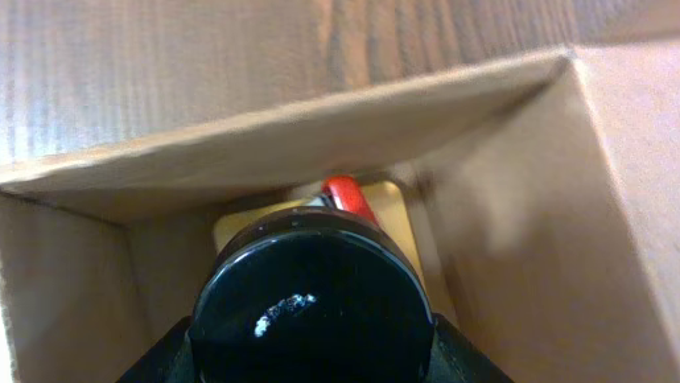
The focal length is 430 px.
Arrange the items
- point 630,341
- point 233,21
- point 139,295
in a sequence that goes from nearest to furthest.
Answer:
1. point 630,341
2. point 139,295
3. point 233,21

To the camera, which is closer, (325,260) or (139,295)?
(325,260)

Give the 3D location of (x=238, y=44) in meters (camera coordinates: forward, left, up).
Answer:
(0.192, 0.047, 0.067)

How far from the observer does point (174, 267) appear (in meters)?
0.167

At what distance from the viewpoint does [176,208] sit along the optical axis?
154 mm

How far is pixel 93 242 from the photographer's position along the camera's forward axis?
0.128 m

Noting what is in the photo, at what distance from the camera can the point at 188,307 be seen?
167mm

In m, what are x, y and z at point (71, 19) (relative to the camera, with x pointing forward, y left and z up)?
(0.177, 0.117, 0.075)

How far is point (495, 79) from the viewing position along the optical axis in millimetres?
105

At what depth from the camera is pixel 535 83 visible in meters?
0.111

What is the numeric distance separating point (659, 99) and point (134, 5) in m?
0.195

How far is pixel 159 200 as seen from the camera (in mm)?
131

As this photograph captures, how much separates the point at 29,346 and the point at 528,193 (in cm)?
13.2

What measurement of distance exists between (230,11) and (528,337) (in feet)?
0.587

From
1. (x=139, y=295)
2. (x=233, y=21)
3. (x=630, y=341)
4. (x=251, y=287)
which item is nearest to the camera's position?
(x=251, y=287)

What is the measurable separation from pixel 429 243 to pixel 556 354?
70 mm

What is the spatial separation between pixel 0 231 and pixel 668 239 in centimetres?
14.9

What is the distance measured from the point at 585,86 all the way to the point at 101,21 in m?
0.186

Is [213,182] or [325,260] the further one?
[213,182]

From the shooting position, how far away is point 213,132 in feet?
0.280

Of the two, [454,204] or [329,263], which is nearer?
[329,263]

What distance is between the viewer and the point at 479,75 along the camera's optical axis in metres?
0.101

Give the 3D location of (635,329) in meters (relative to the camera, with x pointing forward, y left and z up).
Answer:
(0.107, -0.070, -0.033)
